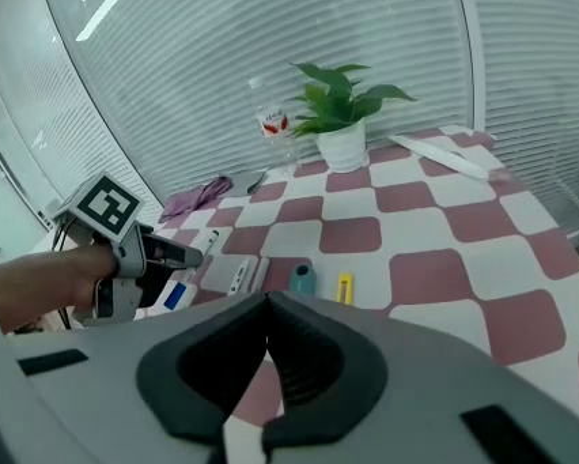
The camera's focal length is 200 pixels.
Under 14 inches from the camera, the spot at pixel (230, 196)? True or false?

False.

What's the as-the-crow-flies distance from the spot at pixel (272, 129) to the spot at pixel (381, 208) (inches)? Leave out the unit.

10.4

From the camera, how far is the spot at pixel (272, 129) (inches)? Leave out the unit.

15.2

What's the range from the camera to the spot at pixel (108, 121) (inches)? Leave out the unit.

20.5

